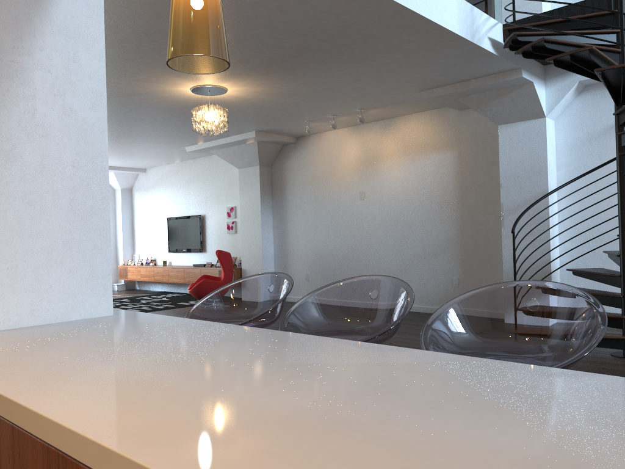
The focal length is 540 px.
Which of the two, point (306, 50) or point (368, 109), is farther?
point (368, 109)

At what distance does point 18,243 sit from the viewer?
216 centimetres

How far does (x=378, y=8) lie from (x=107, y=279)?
3.12m

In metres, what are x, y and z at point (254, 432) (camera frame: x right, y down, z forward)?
(-0.10, 0.33, 0.91)

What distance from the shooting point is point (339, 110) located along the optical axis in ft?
25.7

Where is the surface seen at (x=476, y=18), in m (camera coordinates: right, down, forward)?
(1.59, -2.10, 5.25)

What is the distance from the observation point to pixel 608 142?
6.38 meters

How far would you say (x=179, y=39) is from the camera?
1.22 meters

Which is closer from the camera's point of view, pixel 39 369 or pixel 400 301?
pixel 39 369

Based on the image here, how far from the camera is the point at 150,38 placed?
4.82 metres

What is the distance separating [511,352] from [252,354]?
83cm

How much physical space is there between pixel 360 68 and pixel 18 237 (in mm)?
4472

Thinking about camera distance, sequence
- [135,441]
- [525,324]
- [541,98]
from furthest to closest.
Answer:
[541,98]
[525,324]
[135,441]

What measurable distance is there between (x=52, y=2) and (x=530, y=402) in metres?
2.35

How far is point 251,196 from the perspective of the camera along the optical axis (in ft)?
33.6

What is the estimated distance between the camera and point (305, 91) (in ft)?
22.0

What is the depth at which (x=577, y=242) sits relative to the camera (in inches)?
261

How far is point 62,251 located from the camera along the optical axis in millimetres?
2281

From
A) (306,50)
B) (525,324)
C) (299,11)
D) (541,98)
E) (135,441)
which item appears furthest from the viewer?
(541,98)

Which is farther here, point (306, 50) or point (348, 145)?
point (348, 145)

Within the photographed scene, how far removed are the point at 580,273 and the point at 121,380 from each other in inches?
219

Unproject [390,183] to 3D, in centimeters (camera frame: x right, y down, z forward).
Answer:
(123, -80, 847)

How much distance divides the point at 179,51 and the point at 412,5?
3651 millimetres
